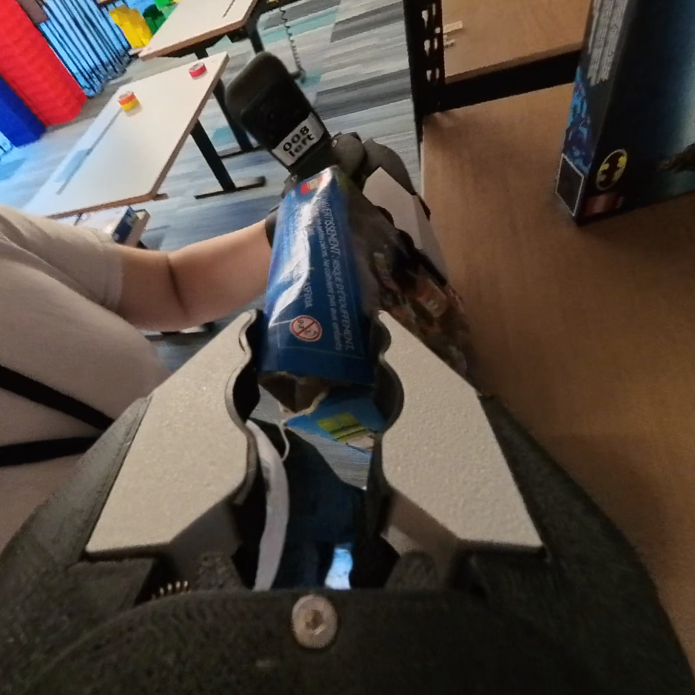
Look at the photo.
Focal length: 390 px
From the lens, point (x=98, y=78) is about 468.1 centimeters away.
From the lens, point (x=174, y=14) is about 267.0 centimeters away.
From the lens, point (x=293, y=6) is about 447.7 centimeters away.
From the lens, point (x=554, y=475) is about 7.7 centimeters away.
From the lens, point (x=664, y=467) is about 24.3 centimeters away.
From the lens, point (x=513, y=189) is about 39.2 centimeters away.
